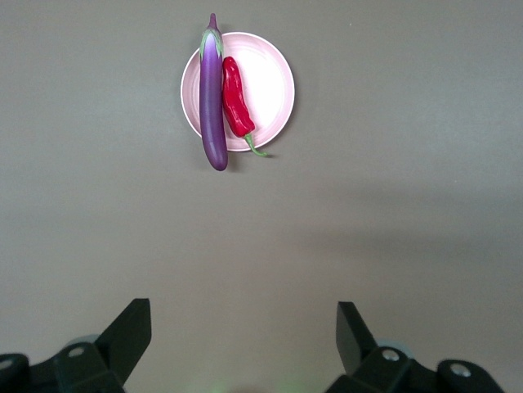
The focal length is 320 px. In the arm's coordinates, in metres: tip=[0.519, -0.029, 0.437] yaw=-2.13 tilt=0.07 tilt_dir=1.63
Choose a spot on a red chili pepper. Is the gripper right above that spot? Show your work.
Red chili pepper: at (237, 112)
Where the gripper would land: (272, 202)
Error right in the image ≈ -0.054 m
Error up in the image ≈ 0.161 m
Image right, in the arm's axes = (cos(yaw), sin(yaw)) = (cos(-2.13), sin(-2.13)) = (-0.531, -0.848)
Image up, in the arm's axes = (-sin(yaw), cos(yaw)) = (0.848, -0.531)
Move = error right · image right + error up · image up = -0.054 · (-0.531, -0.848) + 0.161 · (0.848, -0.531) = (0.165, -0.040) m
Goal = tip + move = (0.519, -0.029) + (0.165, -0.040) = (0.684, -0.069) m
Length of the move = √(0.165² + (-0.040)²) = 0.170 m
Lined up (within 0.02 m)? 0.170 ≥ 0.02, so no
